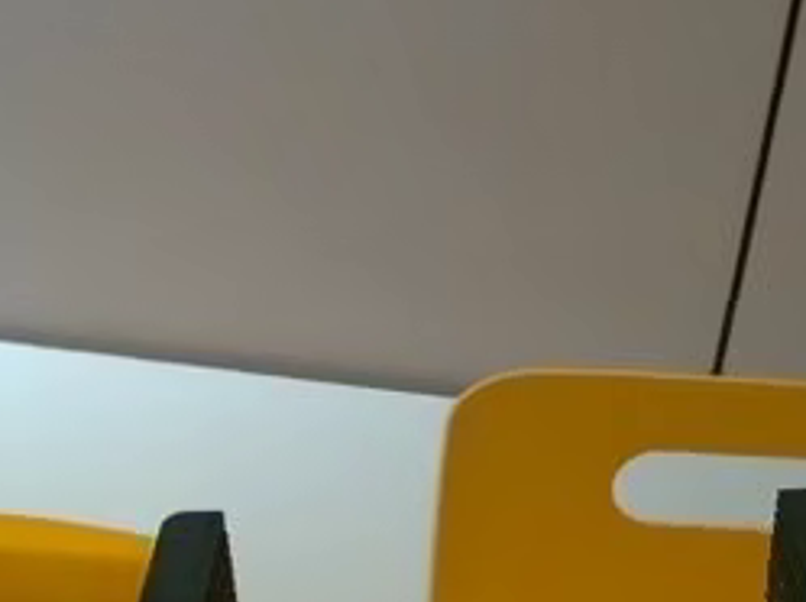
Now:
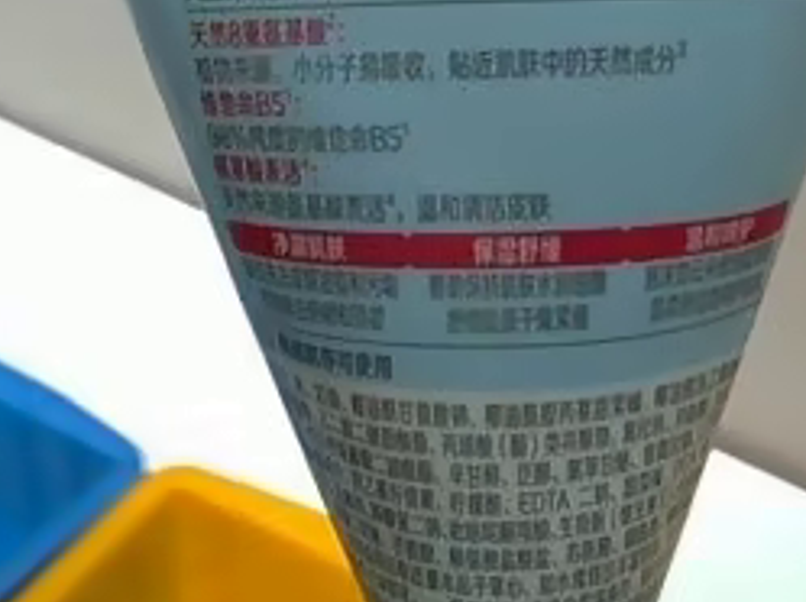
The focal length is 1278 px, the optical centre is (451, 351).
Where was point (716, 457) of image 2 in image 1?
[215, 372]
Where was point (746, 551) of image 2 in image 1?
[258, 439]
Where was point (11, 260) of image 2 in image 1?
out of view
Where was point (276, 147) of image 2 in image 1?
out of view
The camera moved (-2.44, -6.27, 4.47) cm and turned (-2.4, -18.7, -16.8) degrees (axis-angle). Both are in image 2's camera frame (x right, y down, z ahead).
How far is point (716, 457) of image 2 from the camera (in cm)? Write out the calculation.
Same point in image 1: (215, 372)
Lens distortion: small
Corrected for the turn = (215, 372) rotated by (2.4, 18.7, 16.8) degrees = (642, 311)
Parallax in y = 311 - 457 = -146 px
Pixels from centre = 311 - 351 = -40 px
Depth = (focal length × move down - pixels from centre × move ahead) / parallax = (1278 × (-6.27) - (-40) × 4.47) / (-146) = (-8013.06 - (-178.8)) / (-146) = -7834.26 / (-146) = 53.7 cm
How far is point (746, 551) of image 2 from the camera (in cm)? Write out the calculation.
Same point in image 1: (258, 439)
Lens distortion: small
Corrected for the turn = (258, 439) rotated by (2.4, 18.7, 16.8) degrees = (663, 387)
Parallax in y = 387 - 551 = -164 px
Pixels from centre = 387 - 351 = 36 px
Depth = (focal length × move down - pixels from centre × move ahead) / parallax = (1278 × (-6.27) - 36 × 4.47) / (-164) = (-8013.06 - 160.92) / (-164) = -8173.98 / (-164) = 49.8 cm
